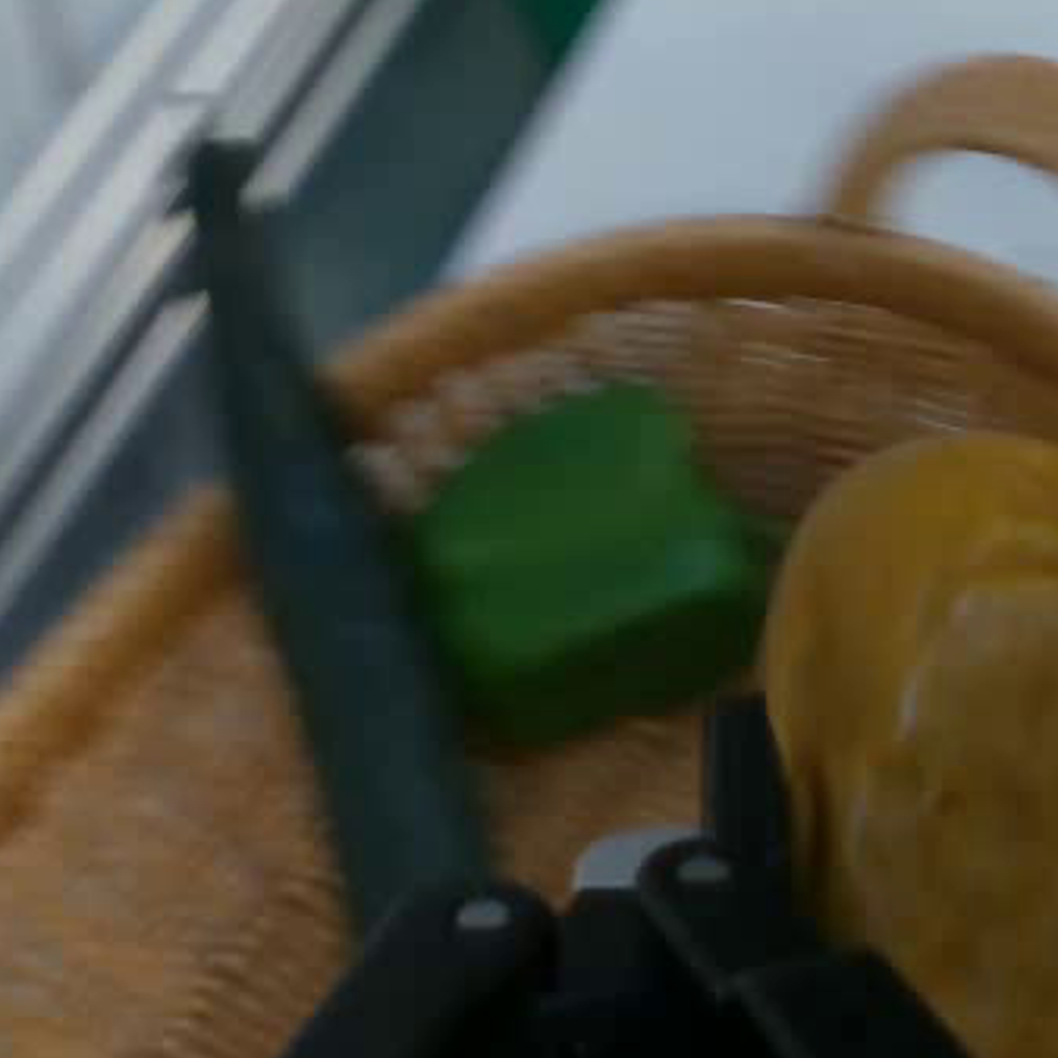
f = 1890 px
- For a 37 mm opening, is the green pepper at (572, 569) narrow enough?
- no
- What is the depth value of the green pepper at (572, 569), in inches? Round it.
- 17 in
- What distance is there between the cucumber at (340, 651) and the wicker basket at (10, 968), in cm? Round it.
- 11 cm
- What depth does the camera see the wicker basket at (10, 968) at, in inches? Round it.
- 17 in
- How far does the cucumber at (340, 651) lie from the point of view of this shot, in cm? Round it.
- 40 cm
